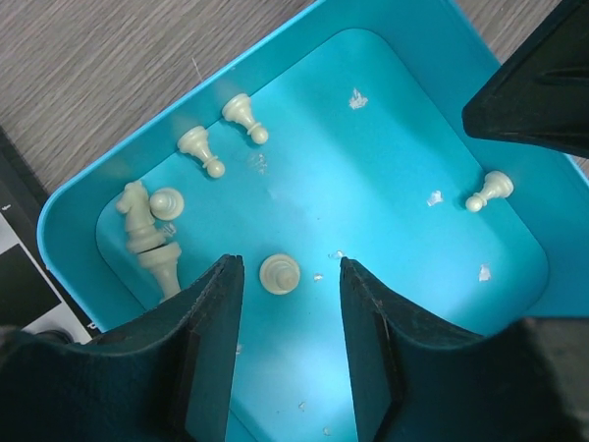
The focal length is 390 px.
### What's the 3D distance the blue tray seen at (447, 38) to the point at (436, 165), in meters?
0.065 meters

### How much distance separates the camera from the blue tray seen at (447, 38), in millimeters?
168 millimeters

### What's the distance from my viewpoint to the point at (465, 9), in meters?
0.215 meters

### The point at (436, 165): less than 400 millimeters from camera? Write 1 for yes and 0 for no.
1

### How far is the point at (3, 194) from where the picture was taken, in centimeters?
16.5 centimeters

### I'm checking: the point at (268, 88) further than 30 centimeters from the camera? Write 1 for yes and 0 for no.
0

